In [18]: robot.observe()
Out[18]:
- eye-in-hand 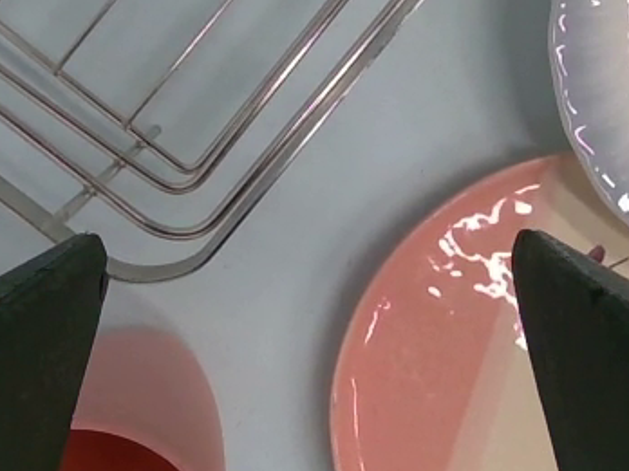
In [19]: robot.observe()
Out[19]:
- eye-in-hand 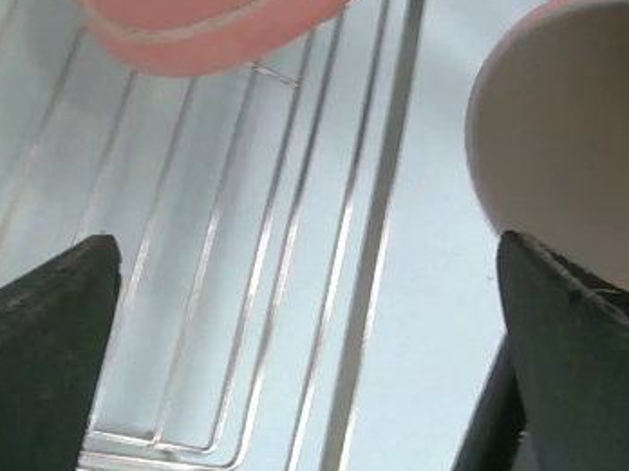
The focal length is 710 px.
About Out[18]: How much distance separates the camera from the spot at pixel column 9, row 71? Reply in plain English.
It's about 25.7cm away.
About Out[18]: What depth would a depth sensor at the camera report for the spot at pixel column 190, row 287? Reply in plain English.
About 28.0cm.
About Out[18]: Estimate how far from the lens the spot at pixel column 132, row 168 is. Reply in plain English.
Its depth is about 26.8cm.
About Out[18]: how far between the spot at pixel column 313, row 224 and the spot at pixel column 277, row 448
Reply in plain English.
9.2cm
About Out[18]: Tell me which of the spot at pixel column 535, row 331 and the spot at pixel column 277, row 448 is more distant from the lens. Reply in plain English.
Probably the spot at pixel column 277, row 448.
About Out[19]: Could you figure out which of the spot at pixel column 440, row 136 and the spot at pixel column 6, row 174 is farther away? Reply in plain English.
That would be the spot at pixel column 440, row 136.
